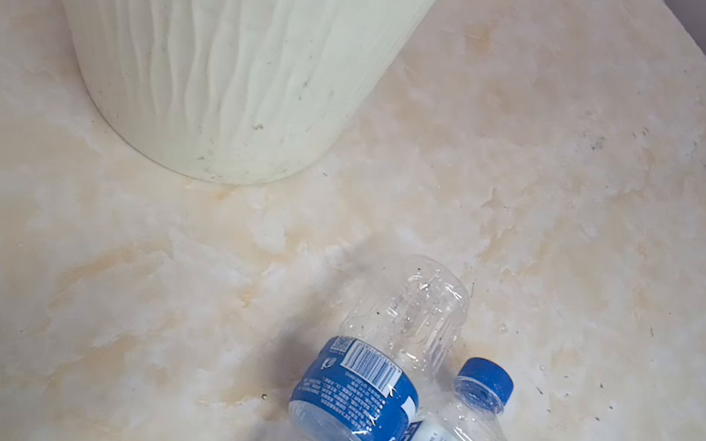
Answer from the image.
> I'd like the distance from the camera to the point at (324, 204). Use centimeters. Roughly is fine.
36
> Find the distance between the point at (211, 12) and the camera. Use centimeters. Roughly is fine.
20
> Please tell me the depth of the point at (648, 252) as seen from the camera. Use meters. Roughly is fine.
0.48
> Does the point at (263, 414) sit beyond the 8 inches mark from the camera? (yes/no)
Yes.
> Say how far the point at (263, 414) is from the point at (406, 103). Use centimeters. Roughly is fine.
28
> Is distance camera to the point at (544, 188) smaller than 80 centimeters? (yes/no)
Yes.
